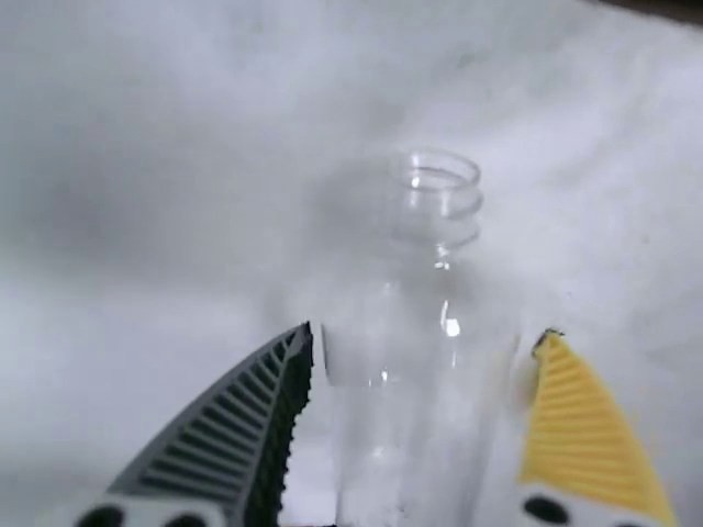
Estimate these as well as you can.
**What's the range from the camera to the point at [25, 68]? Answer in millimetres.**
roughly 111 mm

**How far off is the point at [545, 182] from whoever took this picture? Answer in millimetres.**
roughly 123 mm

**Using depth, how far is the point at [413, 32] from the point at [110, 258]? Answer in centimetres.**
roughly 9.6 cm

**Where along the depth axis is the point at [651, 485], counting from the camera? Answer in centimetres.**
roughly 8.2 cm

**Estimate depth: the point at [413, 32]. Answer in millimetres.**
roughly 107 mm

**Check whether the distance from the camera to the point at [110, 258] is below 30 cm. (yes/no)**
yes

